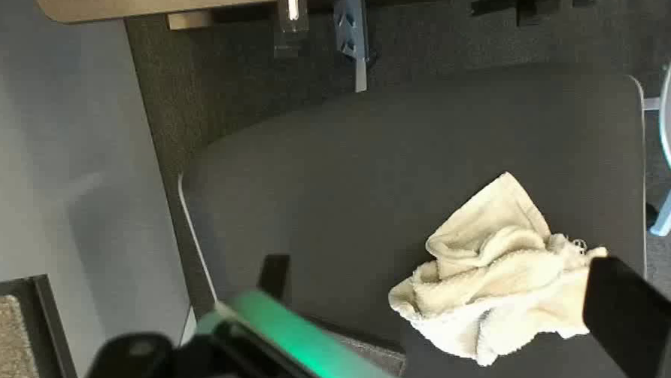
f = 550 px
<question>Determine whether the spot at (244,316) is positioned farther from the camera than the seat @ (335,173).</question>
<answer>No</answer>
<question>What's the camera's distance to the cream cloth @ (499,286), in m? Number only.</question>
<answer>0.573</answer>
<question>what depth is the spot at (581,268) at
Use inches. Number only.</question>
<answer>23.8</answer>
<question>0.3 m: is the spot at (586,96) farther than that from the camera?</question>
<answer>Yes</answer>
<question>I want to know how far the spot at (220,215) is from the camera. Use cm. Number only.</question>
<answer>54.6</answer>
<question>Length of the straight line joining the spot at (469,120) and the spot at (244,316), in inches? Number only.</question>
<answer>19.6</answer>
